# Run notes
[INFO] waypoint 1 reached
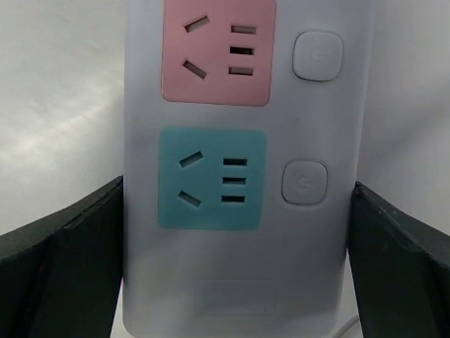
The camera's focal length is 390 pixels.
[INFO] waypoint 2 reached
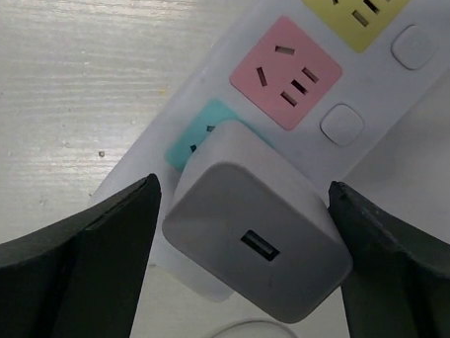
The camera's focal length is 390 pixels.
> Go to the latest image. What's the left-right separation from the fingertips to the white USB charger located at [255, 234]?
0.6 cm to the right
